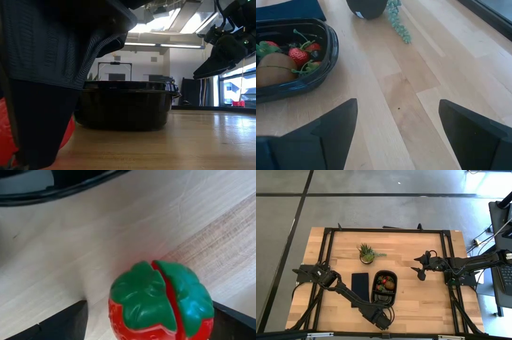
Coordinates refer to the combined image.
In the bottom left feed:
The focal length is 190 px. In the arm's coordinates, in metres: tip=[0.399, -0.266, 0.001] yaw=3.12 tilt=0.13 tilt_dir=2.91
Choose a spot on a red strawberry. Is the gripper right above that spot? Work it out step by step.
Red strawberry: at (161, 313)
Where the gripper would land: (140, 307)
Gap right in the picture ≈ 0.002 m
Gap up in the picture ≈ 0.016 m, ignoring height (the point only appears below the landing spot because of the viewpoint)
Picture right, in the arm's axes = (cos(yaw), sin(yaw)) = (cos(3.12), sin(3.12)) = (-1.000, 0.022)
Picture up, in the arm's axes = (-sin(yaw), cos(yaw)) = (-0.022, -1.000)
Move = gap right · picture right + gap up · picture up = 0.002 · (-1.000, 0.022) + 0.016 · (-0.022, -1.000) = (-0.002, -0.016) m
Goal = tip + move = (0.399, -0.266) + (-0.002, -0.016) = (0.397, -0.282) m
Length of the move = √((-0.002)² + (-0.016)²) = 0.016 m
Lined up (within 0.02 m)? 0.016 < 0.02, so yes
